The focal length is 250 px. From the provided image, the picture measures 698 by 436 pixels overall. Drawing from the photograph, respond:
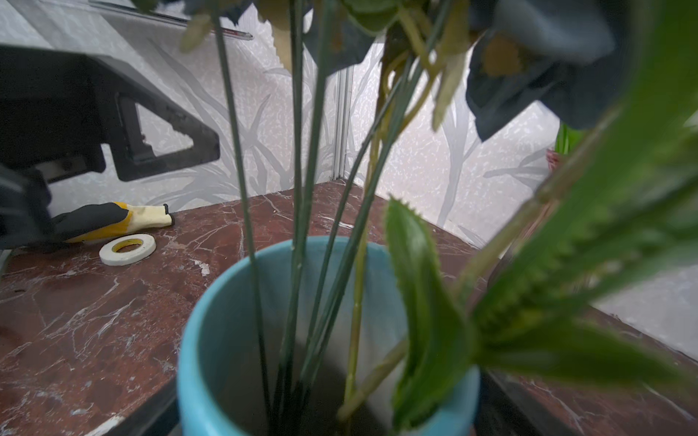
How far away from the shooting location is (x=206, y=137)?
13.6 cm

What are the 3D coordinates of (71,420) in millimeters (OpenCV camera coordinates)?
(-248, 169, 207)

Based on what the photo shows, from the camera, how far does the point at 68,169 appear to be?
13.9cm

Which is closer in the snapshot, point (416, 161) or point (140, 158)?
point (140, 158)

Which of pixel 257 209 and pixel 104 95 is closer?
pixel 104 95

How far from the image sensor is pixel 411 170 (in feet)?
2.19

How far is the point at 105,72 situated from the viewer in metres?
0.13

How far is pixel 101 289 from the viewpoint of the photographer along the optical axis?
332 millimetres

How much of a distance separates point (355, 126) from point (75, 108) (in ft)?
2.32

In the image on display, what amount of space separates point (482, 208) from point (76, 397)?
66.2cm

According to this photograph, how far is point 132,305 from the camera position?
1.035ft

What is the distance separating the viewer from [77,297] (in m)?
0.32

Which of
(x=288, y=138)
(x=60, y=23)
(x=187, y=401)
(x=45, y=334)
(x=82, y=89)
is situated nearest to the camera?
(x=187, y=401)

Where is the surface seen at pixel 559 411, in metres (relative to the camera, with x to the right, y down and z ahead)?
(0.219, 0.189, 0.268)

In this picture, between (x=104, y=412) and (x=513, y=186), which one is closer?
(x=104, y=412)

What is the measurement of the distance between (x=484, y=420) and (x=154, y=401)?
0.325 ft

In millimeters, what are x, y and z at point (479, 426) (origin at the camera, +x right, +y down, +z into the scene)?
(43, 65, 84)

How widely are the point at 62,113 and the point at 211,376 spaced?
16.4 cm

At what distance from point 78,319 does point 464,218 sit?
0.68m

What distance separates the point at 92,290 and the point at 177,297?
0.395 feet

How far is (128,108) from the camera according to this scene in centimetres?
14.1

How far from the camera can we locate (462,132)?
1.813 ft

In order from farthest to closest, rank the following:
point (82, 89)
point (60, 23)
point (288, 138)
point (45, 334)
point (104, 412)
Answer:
point (288, 138) → point (60, 23) → point (45, 334) → point (104, 412) → point (82, 89)
